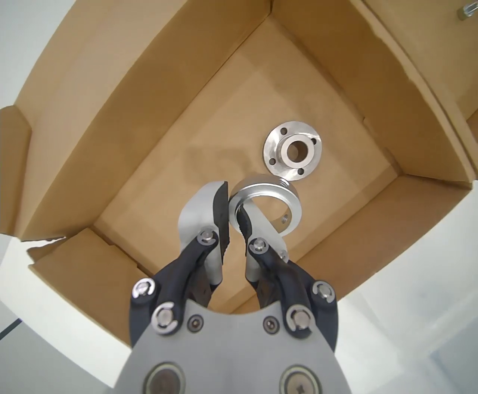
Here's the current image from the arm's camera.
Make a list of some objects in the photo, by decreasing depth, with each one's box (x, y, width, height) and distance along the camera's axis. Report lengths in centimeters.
1. round metal flange: [263, 121, 59, 60]; 17.5 cm
2. brown cardboard box: [0, 0, 477, 343]; 13.2 cm

